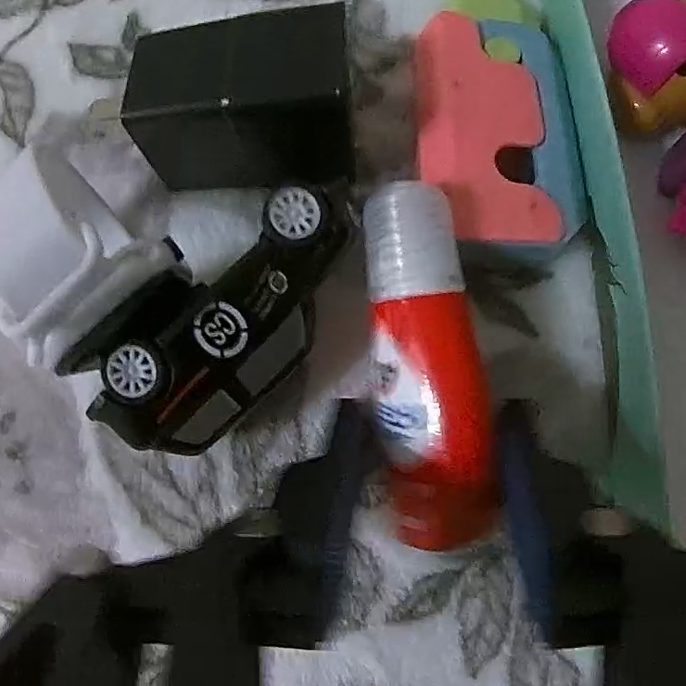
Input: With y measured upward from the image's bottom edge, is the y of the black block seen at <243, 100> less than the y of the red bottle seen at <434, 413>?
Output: No.
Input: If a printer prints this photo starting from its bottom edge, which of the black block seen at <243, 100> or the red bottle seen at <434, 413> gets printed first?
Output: The red bottle.
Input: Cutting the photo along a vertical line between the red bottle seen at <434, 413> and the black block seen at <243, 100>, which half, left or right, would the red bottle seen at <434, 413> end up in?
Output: Right.
